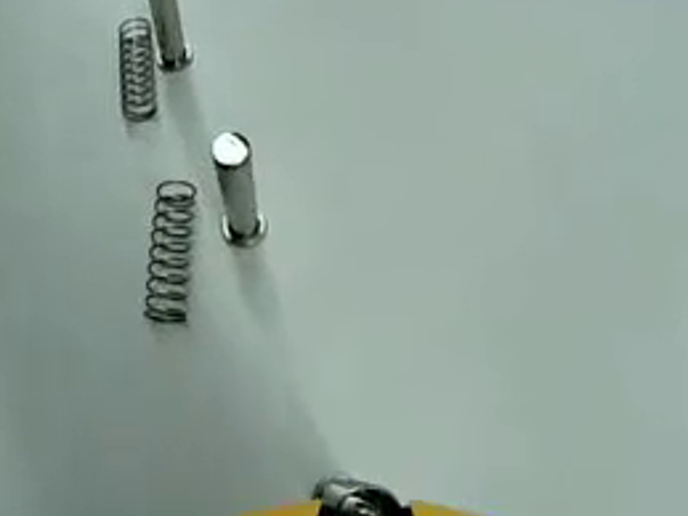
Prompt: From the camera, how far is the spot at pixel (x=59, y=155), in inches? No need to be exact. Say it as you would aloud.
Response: Eight inches.

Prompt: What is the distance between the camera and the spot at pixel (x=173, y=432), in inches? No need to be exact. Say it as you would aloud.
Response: Seven inches.

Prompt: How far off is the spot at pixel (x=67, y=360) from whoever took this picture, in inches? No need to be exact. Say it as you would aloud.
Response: Seven inches.

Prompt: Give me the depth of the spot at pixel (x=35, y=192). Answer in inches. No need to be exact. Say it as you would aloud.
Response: Eight inches.

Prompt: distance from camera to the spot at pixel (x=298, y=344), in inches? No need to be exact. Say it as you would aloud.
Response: Eight inches.

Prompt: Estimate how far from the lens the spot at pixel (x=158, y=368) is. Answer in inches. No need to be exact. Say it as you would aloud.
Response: Seven inches.

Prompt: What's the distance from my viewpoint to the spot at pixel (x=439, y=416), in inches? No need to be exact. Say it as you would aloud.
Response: Eight inches.

